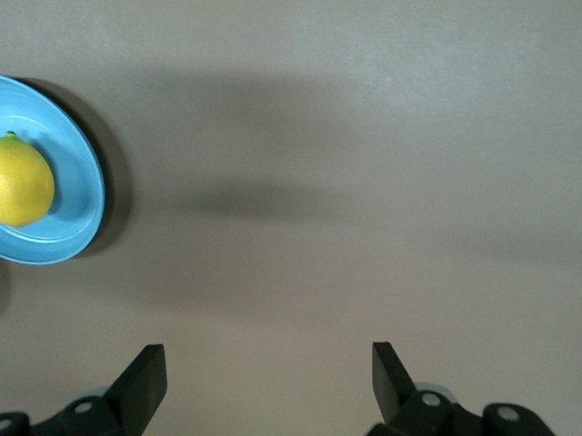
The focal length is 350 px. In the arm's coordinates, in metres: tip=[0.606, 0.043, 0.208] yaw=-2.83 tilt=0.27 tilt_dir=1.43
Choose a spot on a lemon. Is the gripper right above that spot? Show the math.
Lemon: at (27, 181)
Where the gripper would land: (305, 205)
Gap right in the image ≈ -0.258 m
Gap up in the image ≈ 0.033 m
Image right, in the arm's axes = (cos(yaw), sin(yaw)) = (cos(-2.83), sin(-2.83)) = (-0.952, -0.307)
Image up, in the arm's axes = (-sin(yaw), cos(yaw)) = (0.307, -0.952)
Move = gap right * image right + gap up * image up = -0.258 * (-0.952, -0.307) + 0.033 * (0.307, -0.952) = (0.256, 0.048) m
New position = tip + move = (0.606, 0.043) + (0.256, 0.048) = (0.862, 0.091) m
Length of the move = sqrt(0.256^2 + 0.048^2) = 0.260 m
Lined up (within 0.02 m)? 0.260 >= 0.02, so no
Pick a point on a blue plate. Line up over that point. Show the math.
Blue plate: at (59, 236)
Where the gripper would land: (305, 205)
Gap right in the image ≈ -0.274 m
Gap up in the image ≈ -0.041 m
Image right, in the arm's axes = (cos(yaw), sin(yaw)) = (cos(-2.83), sin(-2.83)) = (-0.952, -0.307)
Image up, in the arm's axes = (-sin(yaw), cos(yaw)) = (0.307, -0.952)
Move = gap right * image right + gap up * image up = -0.274 * (-0.952, -0.307) + (-0.041) * (0.307, -0.952) = (0.248, 0.123) m
New position = tip + move = (0.606, 0.043) + (0.248, 0.123) = (0.854, 0.166) m
Length of the move = sqrt(0.248^2 + 0.123^2) = 0.277 m
Lined up before the move (within 0.02 m)? 0.277 >= 0.02, so no
